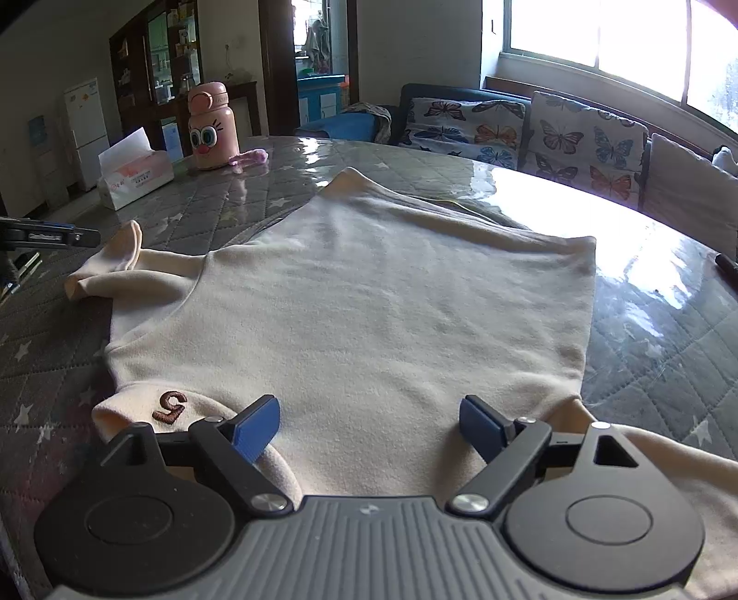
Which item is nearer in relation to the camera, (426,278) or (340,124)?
(426,278)

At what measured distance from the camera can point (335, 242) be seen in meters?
0.29

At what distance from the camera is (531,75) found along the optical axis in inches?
66.59

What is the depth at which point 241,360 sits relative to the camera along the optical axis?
18.6 centimetres

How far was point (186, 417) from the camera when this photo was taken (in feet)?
0.47

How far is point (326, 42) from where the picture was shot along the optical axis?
10.056 ft

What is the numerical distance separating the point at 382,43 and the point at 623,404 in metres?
2.23

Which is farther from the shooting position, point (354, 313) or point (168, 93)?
point (168, 93)

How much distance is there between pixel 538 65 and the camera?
162.5 centimetres

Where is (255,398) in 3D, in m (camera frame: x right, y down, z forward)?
(-0.057, 0.040, 0.165)

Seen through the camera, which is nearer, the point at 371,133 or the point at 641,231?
the point at 641,231

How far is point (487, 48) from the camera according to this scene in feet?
4.75

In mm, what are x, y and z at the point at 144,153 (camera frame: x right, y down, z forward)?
(-377, -280, 437)

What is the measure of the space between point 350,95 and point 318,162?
1899 mm

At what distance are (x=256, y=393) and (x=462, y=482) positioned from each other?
109 mm

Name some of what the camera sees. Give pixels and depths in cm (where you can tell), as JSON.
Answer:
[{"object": "dark pen", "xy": [727, 268]}, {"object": "cream sweater", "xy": [392, 295], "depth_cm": 23.5}]

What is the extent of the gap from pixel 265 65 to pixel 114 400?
2823 millimetres

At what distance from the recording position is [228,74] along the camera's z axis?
7.178 ft
